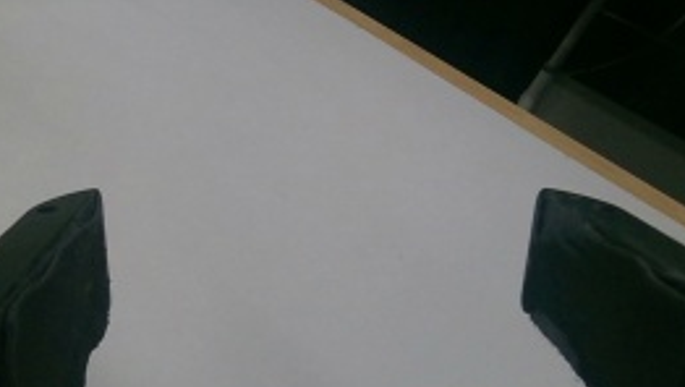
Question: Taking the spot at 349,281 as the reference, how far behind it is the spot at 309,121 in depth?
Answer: Around 9.2 centimeters

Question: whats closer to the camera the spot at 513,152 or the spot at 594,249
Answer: The spot at 594,249

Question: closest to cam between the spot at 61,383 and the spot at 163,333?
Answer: The spot at 61,383

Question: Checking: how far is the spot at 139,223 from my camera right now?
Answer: Around 22.2 centimeters

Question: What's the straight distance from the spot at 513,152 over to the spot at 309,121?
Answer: Around 16.1 centimeters

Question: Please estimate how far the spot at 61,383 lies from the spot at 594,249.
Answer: Around 7.6 centimeters

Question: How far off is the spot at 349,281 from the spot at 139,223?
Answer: Around 9.2 centimeters

